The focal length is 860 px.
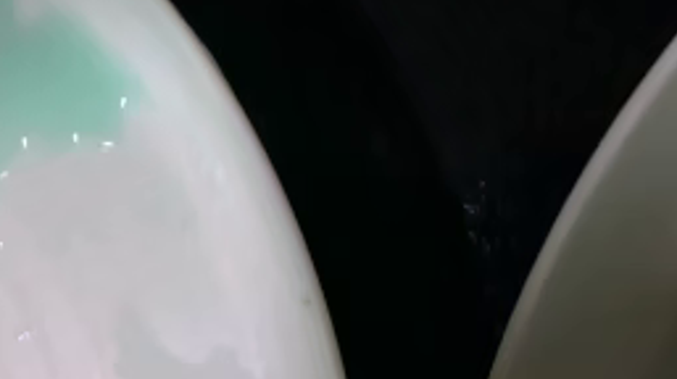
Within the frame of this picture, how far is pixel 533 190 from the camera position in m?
0.095

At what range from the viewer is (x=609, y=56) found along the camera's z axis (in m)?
0.094

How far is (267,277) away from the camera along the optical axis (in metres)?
0.094

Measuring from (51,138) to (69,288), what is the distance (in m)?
0.018

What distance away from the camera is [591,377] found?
8.2cm

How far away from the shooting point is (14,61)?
0.102 meters

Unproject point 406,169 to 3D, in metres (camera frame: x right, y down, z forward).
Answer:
(0.008, -0.002, 0.099)

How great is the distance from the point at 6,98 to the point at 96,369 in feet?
0.111

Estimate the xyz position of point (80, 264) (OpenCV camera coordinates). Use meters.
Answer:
(-0.030, 0.009, 0.101)

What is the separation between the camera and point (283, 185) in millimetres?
96

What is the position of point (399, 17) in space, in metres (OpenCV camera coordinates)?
(0.007, -0.019, 0.101)

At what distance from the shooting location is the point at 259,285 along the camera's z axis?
0.308 ft

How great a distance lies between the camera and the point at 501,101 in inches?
3.82

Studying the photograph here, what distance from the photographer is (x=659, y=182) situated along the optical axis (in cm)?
8.1

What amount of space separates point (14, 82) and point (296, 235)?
0.039m

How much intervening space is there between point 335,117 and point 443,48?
0.015 m

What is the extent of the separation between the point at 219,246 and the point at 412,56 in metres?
0.031
